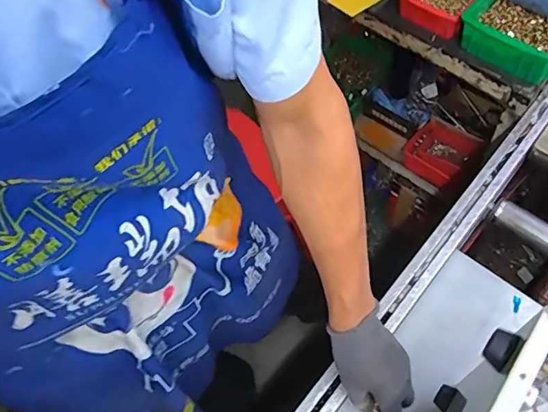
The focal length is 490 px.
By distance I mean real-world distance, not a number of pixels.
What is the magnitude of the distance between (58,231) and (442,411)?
0.46 metres

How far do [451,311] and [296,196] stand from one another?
335mm

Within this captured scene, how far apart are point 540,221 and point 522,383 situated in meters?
0.48

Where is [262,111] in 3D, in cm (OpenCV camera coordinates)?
(-0.6, -7.8, 40.8)

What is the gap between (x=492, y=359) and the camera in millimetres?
333

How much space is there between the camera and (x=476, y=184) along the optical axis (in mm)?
727

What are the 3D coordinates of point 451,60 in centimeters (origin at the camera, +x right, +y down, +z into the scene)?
(33.0, -26.7, 84.5)

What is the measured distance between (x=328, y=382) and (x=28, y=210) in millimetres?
438

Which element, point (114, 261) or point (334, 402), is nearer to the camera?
point (114, 261)

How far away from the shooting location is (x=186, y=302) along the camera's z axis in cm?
52.9

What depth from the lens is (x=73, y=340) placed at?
1.544ft

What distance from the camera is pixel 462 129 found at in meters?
1.15

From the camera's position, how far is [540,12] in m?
0.80

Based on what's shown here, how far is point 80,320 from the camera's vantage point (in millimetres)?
410

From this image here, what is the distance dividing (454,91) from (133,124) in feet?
3.72

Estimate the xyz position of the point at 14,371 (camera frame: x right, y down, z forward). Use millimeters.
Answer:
(-218, 144, 475)

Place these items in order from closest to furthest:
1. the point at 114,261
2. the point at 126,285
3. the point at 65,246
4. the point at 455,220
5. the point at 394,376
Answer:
the point at 65,246
the point at 114,261
the point at 126,285
the point at 394,376
the point at 455,220

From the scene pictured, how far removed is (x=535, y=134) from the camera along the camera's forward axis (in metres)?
0.77

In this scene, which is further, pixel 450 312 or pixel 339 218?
pixel 450 312

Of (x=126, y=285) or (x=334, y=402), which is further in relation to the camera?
(x=334, y=402)

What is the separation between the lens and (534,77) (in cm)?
77.3

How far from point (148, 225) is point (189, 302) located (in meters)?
0.19

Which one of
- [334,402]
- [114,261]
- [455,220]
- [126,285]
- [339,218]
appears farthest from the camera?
[455,220]
